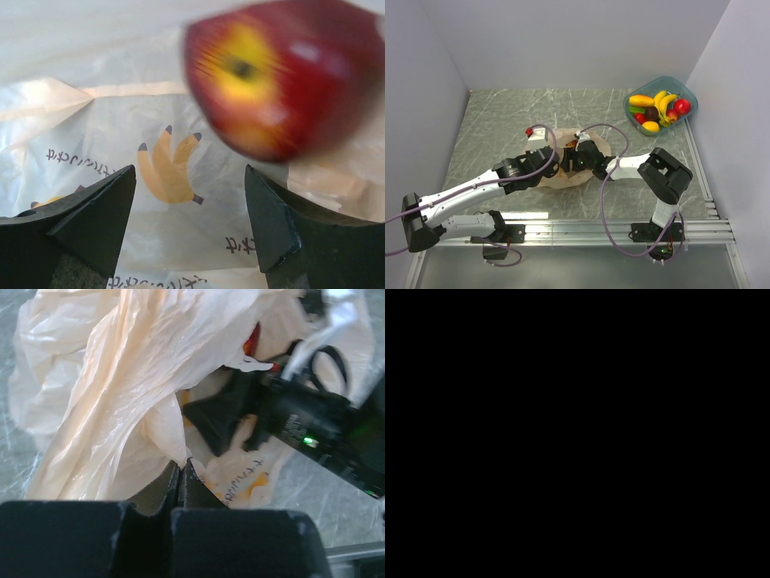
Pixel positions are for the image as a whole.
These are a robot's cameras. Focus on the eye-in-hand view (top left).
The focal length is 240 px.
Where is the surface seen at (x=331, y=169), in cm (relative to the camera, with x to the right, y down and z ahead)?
(7.6, 1.5, 13.3)

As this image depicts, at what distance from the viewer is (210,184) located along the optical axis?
0.17m

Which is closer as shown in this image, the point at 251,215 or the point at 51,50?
the point at 251,215

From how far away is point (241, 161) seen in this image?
0.16 metres

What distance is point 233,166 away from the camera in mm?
158

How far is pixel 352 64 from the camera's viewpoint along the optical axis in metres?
0.12

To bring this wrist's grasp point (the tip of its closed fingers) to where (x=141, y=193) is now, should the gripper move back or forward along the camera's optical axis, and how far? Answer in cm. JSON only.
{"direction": "forward", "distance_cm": 3.5}

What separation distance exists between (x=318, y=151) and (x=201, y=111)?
0.08 meters

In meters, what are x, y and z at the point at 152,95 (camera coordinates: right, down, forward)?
(-0.035, -0.038, 0.187)

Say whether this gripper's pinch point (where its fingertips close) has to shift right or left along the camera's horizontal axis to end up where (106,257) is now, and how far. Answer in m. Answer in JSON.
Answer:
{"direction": "left", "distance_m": 0.035}

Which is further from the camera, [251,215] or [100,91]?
[100,91]

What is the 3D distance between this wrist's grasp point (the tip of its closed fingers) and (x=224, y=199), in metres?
0.03

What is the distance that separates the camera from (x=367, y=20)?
4.90 inches

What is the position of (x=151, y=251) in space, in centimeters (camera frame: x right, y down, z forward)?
(-3.4, 8.0, 17.4)

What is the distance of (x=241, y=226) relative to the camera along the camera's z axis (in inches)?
6.09

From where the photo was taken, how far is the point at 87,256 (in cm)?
8.8

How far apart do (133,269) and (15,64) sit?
281 millimetres

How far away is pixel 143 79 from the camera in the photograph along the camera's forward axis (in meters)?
0.19

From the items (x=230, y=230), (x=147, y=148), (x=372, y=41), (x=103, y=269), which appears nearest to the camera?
(x=103, y=269)

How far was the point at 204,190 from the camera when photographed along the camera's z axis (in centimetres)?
16.7

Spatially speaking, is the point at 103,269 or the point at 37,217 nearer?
the point at 37,217

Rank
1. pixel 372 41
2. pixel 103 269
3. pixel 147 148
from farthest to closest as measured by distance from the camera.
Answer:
pixel 147 148 > pixel 372 41 > pixel 103 269

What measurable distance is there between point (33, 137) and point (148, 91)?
121 millimetres

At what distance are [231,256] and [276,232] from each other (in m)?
0.08

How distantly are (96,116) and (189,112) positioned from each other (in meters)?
0.09

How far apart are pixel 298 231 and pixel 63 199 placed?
0.278 feet

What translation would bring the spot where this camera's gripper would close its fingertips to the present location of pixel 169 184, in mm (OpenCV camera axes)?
(-15, 12, 28)
